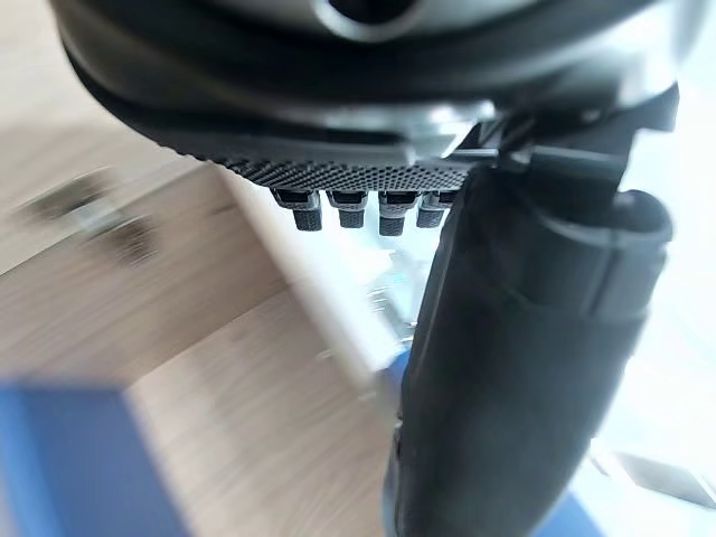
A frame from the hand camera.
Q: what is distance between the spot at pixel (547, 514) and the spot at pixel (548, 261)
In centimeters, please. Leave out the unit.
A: 5
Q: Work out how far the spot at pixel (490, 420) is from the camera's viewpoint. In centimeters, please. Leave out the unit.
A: 6
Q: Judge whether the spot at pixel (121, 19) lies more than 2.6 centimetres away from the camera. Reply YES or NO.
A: YES
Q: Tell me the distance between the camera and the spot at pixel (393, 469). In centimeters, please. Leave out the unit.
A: 8
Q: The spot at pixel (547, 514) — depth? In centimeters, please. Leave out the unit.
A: 6
